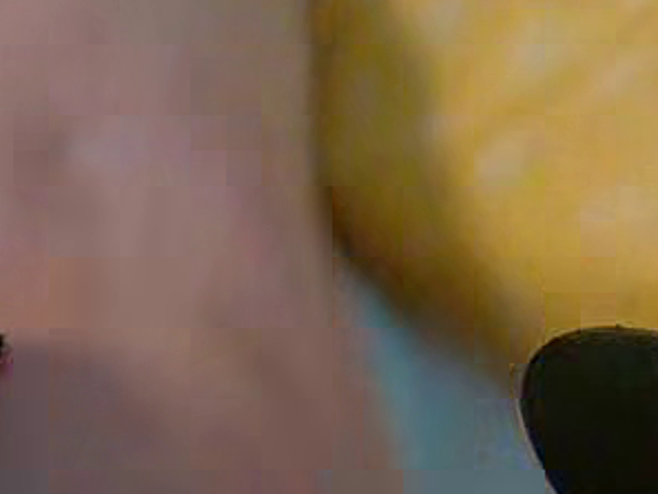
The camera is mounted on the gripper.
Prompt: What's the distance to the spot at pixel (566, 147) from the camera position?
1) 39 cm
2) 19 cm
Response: 2) 19 cm

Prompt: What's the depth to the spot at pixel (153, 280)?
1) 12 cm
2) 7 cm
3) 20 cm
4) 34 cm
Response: 1) 12 cm

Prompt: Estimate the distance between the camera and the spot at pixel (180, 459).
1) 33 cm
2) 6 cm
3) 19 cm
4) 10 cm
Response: 4) 10 cm

